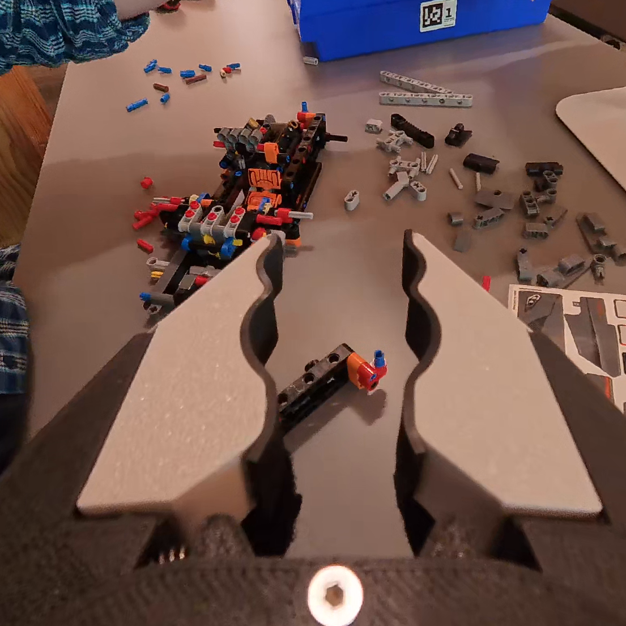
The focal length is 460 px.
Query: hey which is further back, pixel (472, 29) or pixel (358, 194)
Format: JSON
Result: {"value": "pixel (472, 29)"}
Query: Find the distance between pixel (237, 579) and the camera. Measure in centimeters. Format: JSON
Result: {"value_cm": 5.4}
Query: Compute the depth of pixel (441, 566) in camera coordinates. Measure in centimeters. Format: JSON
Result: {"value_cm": 5.3}
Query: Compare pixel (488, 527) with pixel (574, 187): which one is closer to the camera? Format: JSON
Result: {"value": "pixel (488, 527)"}
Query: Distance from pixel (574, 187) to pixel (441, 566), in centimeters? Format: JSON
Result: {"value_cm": 33.9}
